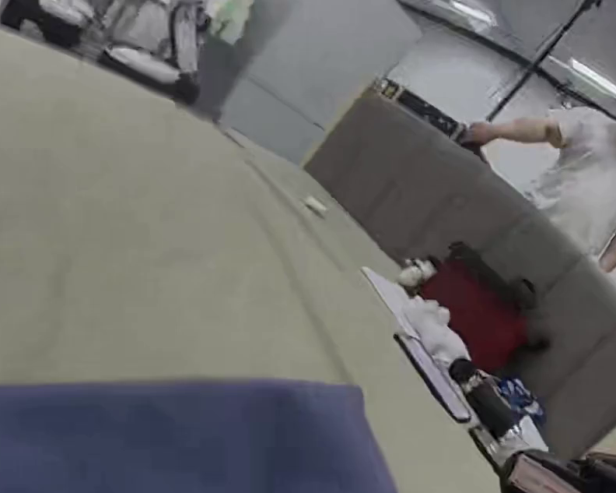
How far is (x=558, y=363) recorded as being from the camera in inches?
32.69

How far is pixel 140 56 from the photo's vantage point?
2652 mm

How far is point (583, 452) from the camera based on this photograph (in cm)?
74.0

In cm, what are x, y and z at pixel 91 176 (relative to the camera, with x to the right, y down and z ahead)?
(-20.6, -7.6, 39.8)

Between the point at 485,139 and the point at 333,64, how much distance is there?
2.129 metres

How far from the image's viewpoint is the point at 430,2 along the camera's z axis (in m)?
8.050

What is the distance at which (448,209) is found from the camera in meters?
1.082

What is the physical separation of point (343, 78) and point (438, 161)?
2.586 m

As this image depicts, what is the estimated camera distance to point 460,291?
89.8cm

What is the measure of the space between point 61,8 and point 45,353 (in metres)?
3.641

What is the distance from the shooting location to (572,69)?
6.140 meters

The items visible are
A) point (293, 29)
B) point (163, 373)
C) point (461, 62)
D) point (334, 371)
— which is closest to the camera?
point (163, 373)

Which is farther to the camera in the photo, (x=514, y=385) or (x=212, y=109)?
(x=212, y=109)

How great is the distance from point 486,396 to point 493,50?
786.5 centimetres

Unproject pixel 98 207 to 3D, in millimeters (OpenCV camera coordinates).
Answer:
(-179, -40, 357)

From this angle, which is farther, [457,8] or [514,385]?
[457,8]

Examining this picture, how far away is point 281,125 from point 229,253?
3175mm

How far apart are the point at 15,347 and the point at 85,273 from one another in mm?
94

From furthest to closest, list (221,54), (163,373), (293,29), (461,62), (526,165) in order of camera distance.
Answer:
(461,62)
(526,165)
(221,54)
(293,29)
(163,373)

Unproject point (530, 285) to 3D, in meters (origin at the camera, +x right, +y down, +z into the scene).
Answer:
(0.477, 0.063, 0.884)

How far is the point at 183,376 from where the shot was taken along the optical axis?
0.837ft

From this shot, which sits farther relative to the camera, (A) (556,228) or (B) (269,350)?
(A) (556,228)

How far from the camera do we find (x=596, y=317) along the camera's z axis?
0.808 metres
